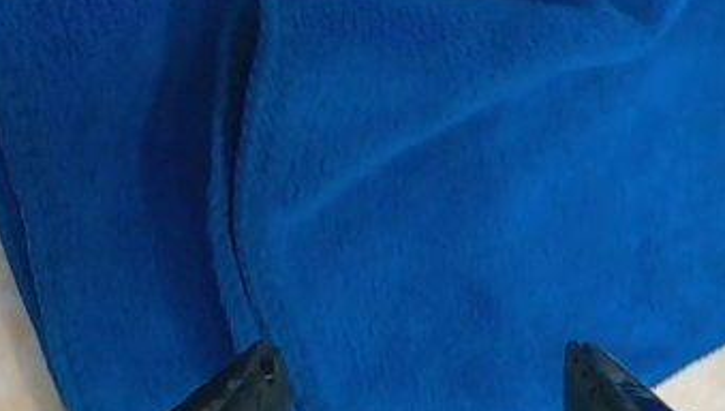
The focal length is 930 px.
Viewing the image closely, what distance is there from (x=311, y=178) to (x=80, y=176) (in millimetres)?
44

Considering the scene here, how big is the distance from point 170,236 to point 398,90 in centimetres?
5.3

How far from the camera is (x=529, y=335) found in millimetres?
241

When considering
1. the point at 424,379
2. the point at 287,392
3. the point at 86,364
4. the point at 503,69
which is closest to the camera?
the point at 287,392

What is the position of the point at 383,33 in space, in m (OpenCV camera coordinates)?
(0.004, -0.033, 0.178)

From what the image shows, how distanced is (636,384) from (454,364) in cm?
10.6

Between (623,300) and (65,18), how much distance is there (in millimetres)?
173

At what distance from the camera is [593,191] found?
246 mm

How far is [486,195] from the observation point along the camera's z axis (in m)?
0.225

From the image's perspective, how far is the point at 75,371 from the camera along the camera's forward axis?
174 millimetres

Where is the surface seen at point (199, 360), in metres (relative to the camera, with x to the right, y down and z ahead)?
(-0.033, 0.032, 0.189)

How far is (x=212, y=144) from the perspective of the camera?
0.174 metres

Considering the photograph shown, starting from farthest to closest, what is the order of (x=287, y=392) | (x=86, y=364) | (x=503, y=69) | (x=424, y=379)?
(x=424, y=379) > (x=503, y=69) > (x=86, y=364) > (x=287, y=392)

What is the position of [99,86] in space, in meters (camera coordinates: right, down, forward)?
(-0.044, -0.020, 0.162)

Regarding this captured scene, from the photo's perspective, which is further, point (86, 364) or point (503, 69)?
point (503, 69)

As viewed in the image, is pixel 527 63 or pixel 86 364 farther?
pixel 527 63

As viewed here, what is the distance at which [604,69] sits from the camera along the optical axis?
0.767 feet

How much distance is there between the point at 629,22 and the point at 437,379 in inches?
3.85

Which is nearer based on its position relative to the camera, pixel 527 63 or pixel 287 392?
pixel 287 392

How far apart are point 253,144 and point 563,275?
0.107 m

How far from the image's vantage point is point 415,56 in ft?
0.608

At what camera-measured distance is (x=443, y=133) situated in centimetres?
20.7

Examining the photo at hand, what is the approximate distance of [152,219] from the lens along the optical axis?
0.177 meters
